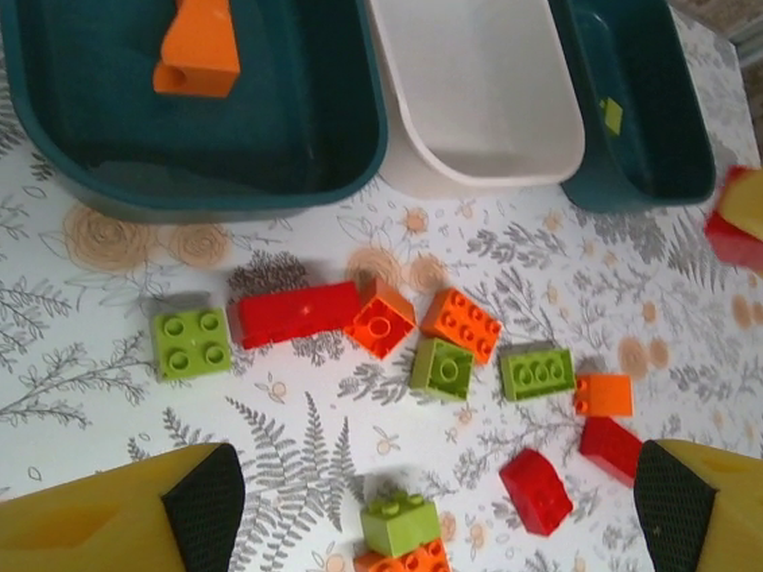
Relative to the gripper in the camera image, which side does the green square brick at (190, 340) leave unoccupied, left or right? right
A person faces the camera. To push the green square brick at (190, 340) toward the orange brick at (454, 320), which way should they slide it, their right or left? left
